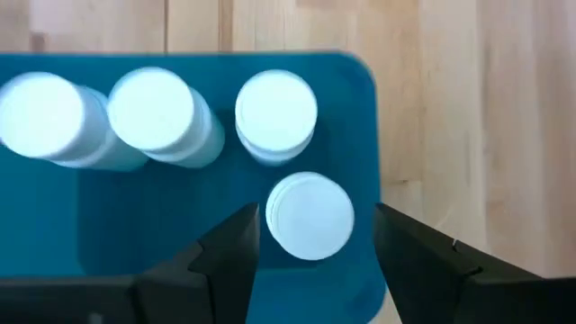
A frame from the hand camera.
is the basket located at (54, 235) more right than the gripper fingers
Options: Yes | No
No
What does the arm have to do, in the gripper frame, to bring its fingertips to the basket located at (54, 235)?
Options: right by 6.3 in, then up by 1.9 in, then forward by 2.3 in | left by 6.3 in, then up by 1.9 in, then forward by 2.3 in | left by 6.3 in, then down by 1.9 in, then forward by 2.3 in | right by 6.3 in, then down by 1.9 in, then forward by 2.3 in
left by 6.3 in, then down by 1.9 in, then forward by 2.3 in
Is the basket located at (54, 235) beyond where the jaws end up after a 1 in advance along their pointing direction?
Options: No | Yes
Yes
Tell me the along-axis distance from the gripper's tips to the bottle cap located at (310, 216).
0.5 in
